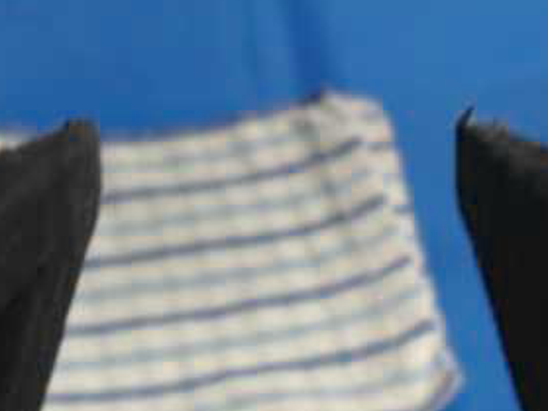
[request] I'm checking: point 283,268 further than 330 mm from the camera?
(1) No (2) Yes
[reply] (2) Yes
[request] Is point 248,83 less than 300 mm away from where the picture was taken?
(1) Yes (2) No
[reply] (2) No
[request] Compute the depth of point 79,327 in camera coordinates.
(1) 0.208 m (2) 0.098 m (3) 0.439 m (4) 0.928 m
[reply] (3) 0.439 m
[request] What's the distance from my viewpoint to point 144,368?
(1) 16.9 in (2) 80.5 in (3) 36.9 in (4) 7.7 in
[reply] (1) 16.9 in
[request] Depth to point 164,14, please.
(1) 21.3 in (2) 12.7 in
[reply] (1) 21.3 in
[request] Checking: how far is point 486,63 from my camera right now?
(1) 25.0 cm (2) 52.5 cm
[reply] (2) 52.5 cm
